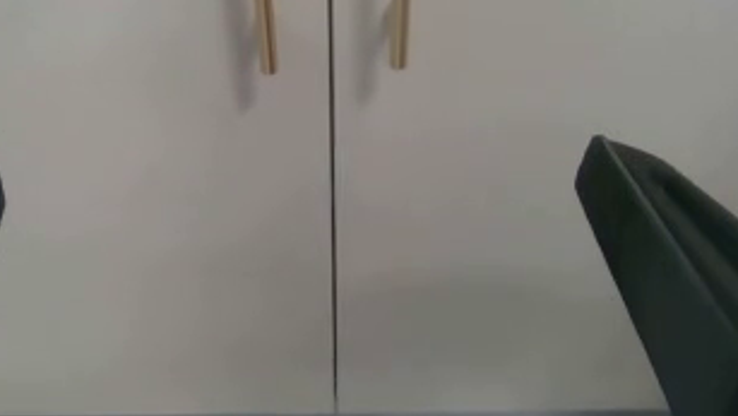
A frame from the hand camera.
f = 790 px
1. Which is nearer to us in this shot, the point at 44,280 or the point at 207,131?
The point at 207,131.
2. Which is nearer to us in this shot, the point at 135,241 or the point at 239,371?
The point at 135,241.
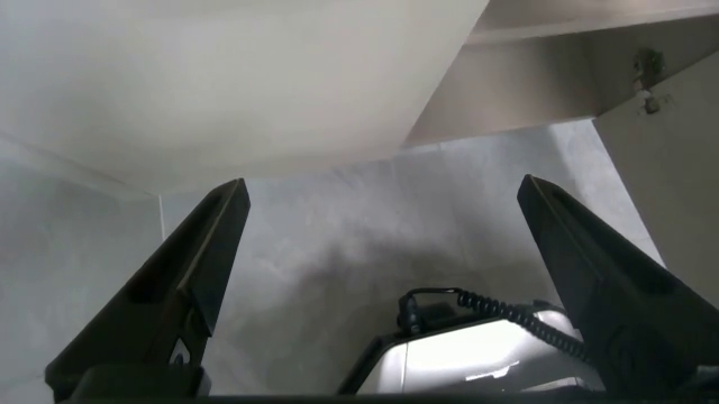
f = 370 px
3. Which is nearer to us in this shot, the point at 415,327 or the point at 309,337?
The point at 415,327.
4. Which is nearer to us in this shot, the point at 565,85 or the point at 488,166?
The point at 565,85.
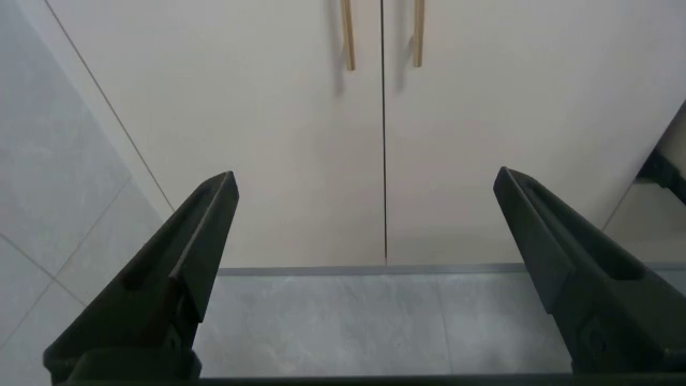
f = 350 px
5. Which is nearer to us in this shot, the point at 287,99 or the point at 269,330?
The point at 287,99.
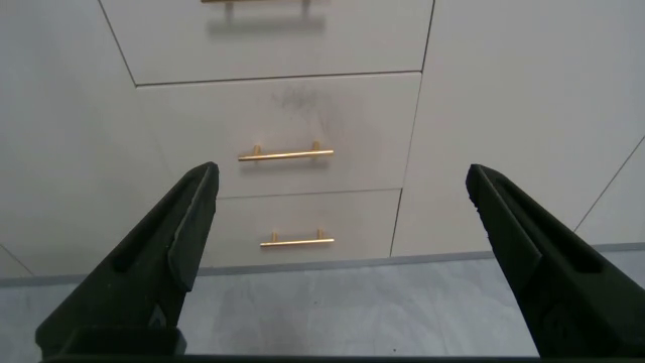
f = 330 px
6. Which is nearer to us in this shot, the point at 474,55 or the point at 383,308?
The point at 474,55.
